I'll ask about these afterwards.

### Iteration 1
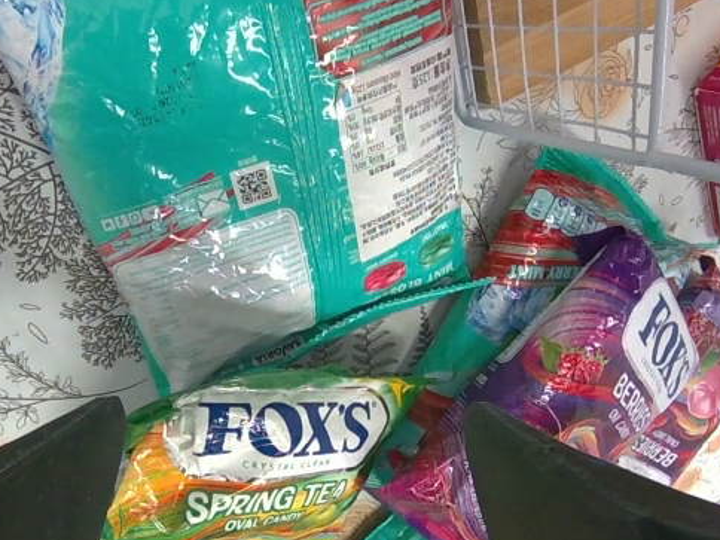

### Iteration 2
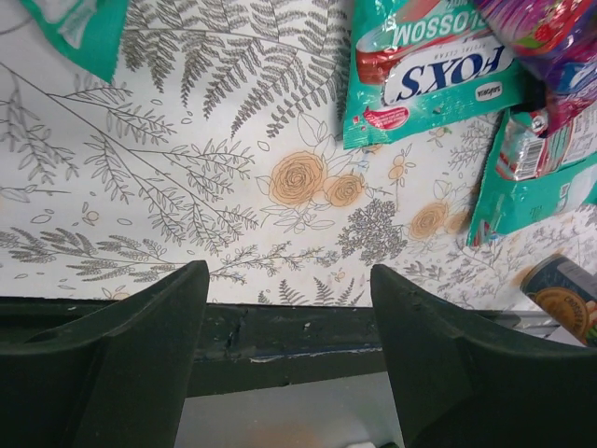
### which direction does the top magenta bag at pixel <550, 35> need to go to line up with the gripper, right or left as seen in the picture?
left

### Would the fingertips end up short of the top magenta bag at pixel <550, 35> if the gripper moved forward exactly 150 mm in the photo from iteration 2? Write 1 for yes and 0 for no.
0

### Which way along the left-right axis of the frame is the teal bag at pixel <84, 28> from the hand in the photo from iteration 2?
left

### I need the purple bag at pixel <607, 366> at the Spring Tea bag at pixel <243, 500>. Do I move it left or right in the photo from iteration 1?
left

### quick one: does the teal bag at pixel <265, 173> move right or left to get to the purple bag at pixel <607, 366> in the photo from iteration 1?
right

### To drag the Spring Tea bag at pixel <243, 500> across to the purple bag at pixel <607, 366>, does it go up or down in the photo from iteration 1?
up

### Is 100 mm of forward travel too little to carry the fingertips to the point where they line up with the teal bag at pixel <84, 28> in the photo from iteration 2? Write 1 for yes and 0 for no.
0

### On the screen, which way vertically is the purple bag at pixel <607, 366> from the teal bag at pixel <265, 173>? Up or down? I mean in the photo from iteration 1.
down

